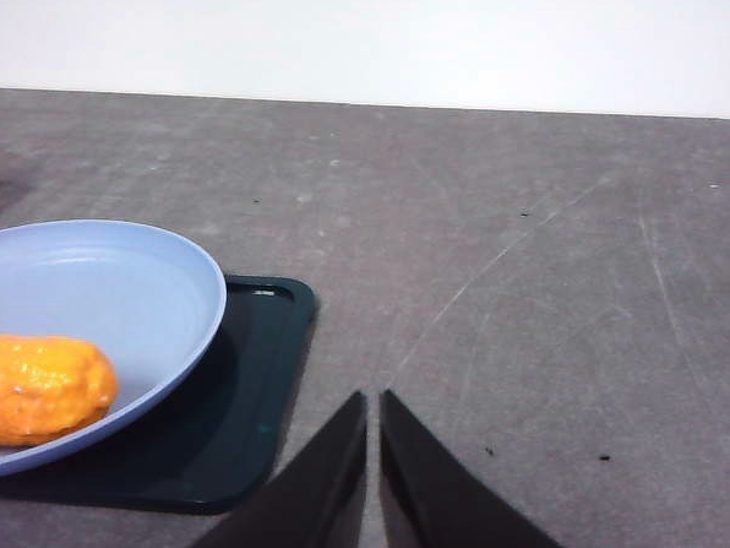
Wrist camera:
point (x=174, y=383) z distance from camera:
24.9 cm
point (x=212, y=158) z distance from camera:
55.0 cm
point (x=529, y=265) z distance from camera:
39.7 cm
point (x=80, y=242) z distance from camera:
36.4 cm
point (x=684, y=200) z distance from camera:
49.3 cm
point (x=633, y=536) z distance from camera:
22.4 cm
